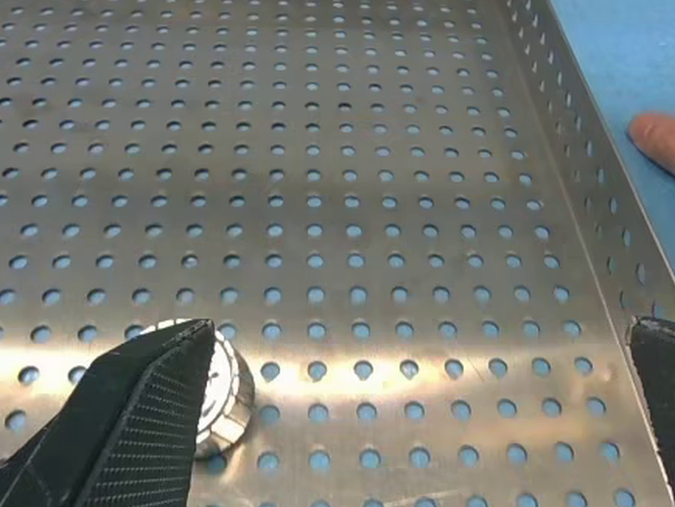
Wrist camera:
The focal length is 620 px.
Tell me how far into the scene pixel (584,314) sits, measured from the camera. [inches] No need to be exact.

9 in

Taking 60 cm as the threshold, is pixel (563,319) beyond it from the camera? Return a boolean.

False

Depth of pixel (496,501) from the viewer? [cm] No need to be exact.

19 cm

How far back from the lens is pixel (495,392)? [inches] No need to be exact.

9 in

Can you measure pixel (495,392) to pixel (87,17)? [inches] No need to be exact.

12 in

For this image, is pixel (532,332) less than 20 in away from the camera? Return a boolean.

True

